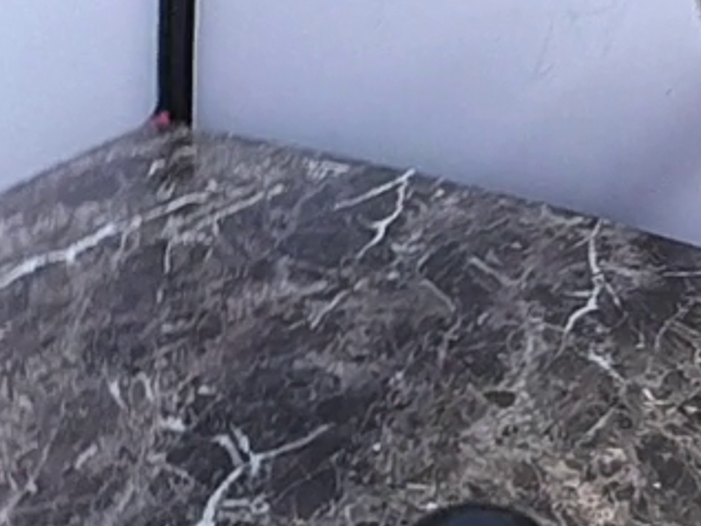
the spot at (438, 339) to the spot at (436, 434) depth separation: 7.8 cm.
the spot at (436, 434) to the spot at (445, 299) dist: 13.4 cm.
direct distance the spot at (438, 339)–the spot at (169, 449): 17.3 cm.
the spot at (169, 449) vs the spot at (445, 299) nearer camera: The spot at (169, 449).
